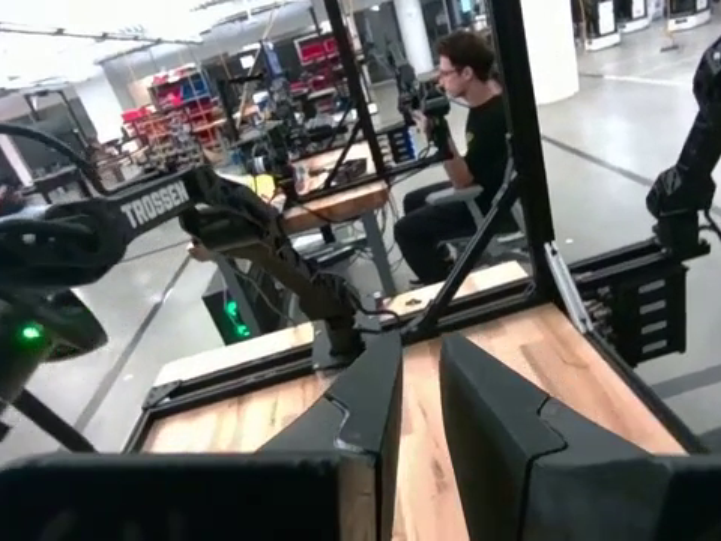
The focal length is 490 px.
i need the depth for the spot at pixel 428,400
The spot at pixel 428,400 sits about 0.71 m away.
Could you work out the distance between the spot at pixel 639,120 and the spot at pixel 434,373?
About 4.68 m apart.
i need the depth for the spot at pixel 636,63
5.47 m or so.
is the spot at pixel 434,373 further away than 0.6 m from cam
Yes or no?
Yes
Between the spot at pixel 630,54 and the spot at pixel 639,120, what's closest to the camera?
The nearer one is the spot at pixel 639,120.
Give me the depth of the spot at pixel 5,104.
Maybe 5.24 m.
